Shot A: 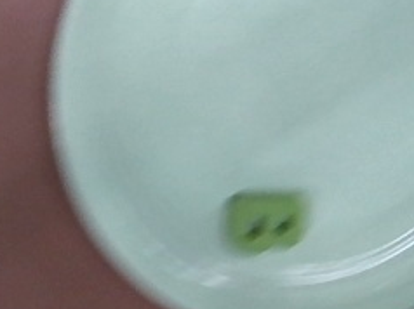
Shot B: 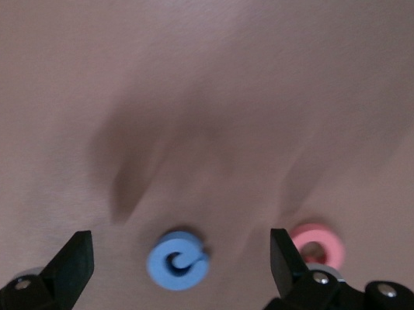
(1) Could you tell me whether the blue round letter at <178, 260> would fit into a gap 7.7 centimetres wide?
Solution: Yes.
